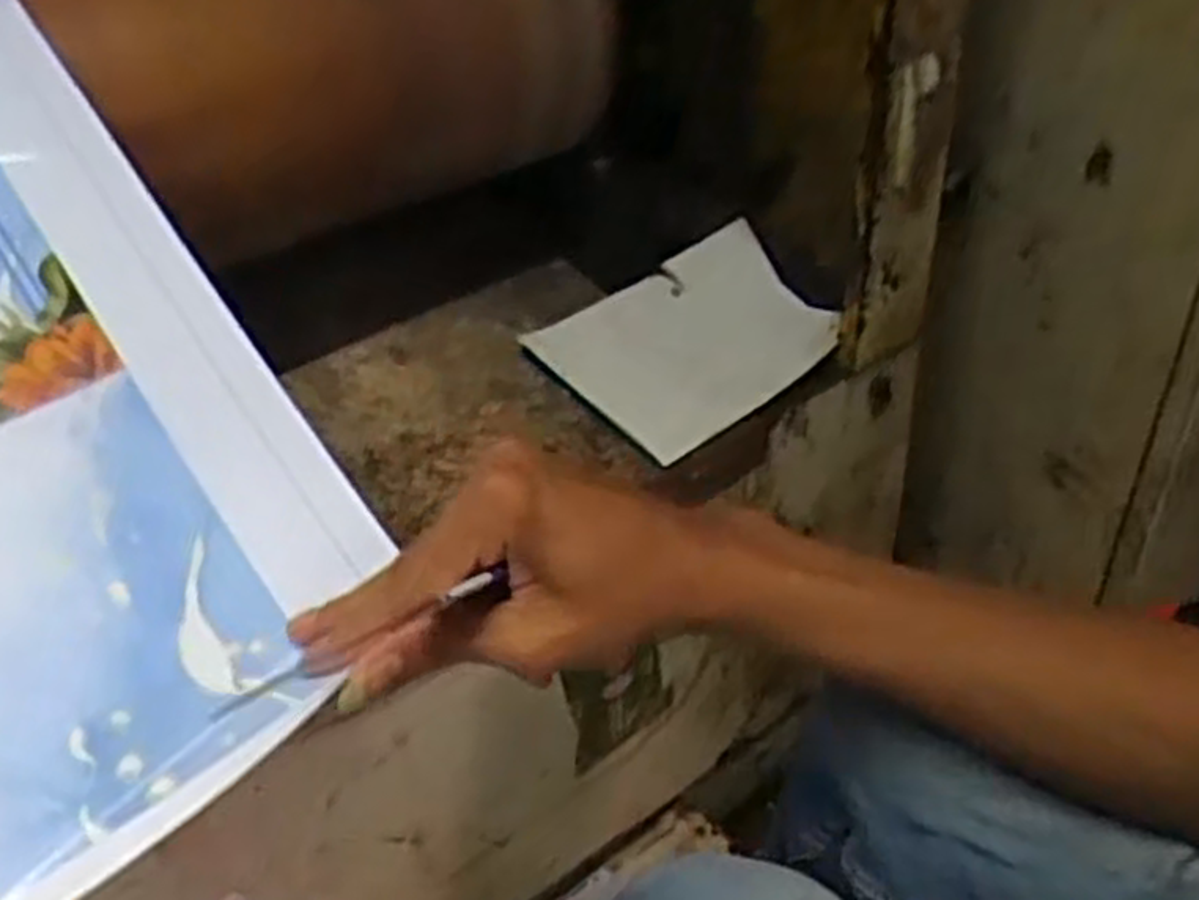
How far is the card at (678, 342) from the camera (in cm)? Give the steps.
Edge pixels: (519, 342), (838, 314)
True size ≈ 23.8 cm
Apparent size = √((838 - 519)² + (342 - 314)²) = 320 px
Focal length ≈ 1170 px
Distance from the camera = focal length · true size / apparent size = 1170 · 23.8 / 320 = 87.0 cm
